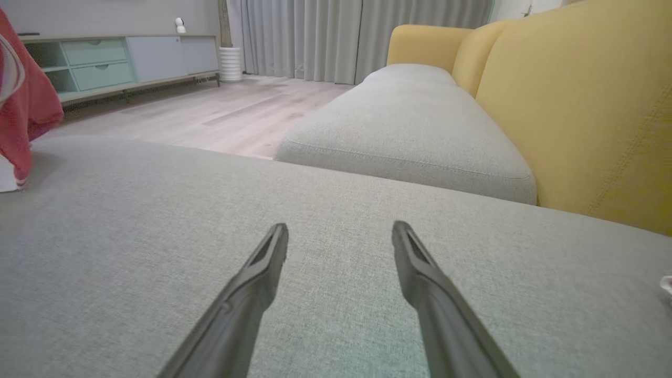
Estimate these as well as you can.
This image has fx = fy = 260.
Prompt: what depth is the spot at pixel <120, 237> at
Measure in cm.
Response: That's 21 cm.

Prompt: I'd like the distance from the camera to the spot at pixel <365, 66>. Measure in cm.
Response: 342 cm, roughly.

Prompt: How far do you reckon the spot at pixel <260, 107> is from the spot at pixel <120, 237>? Measure in cm.
Response: Roughly 222 cm.

Prompt: What's the depth to the spot at pixel <260, 107>? Measure in cm.
Response: Maybe 218 cm.

Prompt: How far away does the spot at pixel <500, 17> sit from the point where this was shot? Measure in cm.
Response: The depth is 226 cm.

Prompt: I want to know how far the spot at pixel <405, 208> is from the spot at pixel <365, 66>. Measure in cm.
Response: About 369 cm, straight-line.

